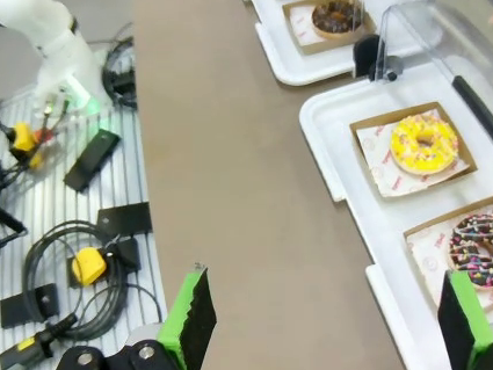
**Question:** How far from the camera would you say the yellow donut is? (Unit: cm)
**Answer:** 56.5 centimeters.

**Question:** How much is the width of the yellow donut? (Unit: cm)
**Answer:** 9.2 centimeters.

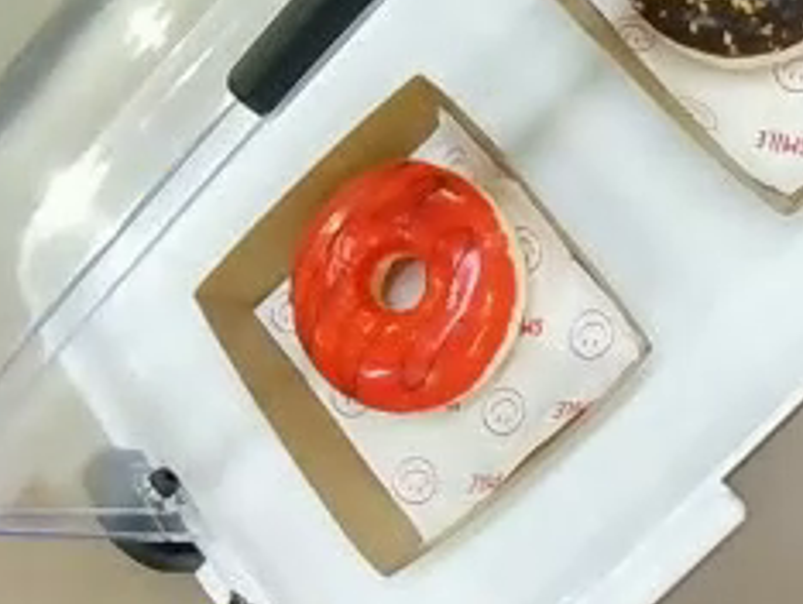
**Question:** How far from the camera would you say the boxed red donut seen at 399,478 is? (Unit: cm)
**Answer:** 46.1 centimeters.

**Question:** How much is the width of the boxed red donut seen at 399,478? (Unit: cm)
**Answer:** 13.1 centimeters.

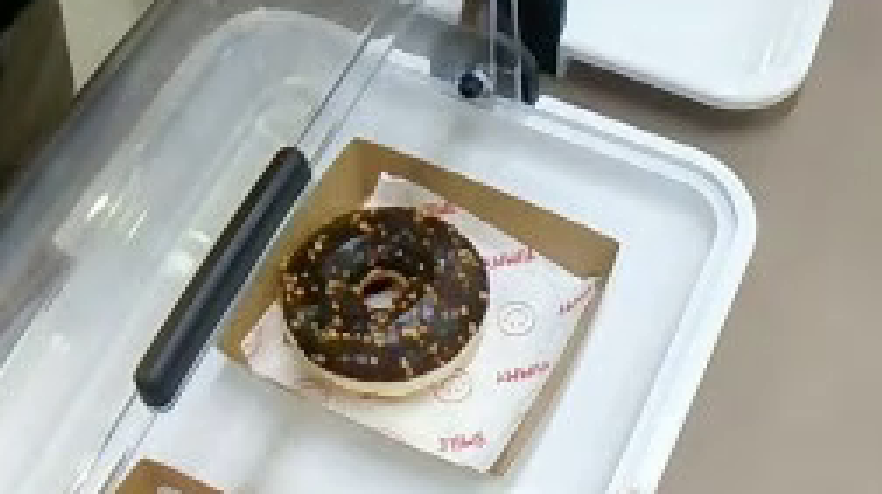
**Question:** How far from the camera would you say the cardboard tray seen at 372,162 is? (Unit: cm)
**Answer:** 60.5 centimeters.

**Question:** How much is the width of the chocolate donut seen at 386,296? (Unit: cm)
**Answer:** 9.3 centimeters.

